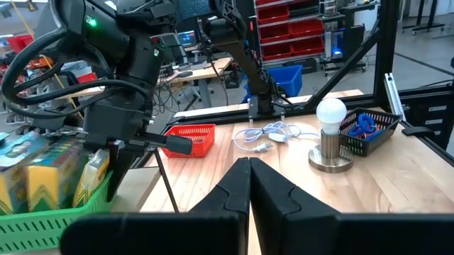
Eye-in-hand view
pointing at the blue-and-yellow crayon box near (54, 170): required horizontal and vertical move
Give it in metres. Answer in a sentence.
It needs 0.185m to the left and 0.061m down.
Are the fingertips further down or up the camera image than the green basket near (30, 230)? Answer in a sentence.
In the camera image, the fingertips appear further up.
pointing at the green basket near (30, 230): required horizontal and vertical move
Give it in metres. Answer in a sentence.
It needs 0.217m to the left and 0.125m down.
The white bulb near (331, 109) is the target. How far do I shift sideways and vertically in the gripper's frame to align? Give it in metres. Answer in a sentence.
It's 0.199m to the right and 0.066m down.
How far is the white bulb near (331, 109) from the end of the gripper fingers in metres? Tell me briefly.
Looks like 0.417m.
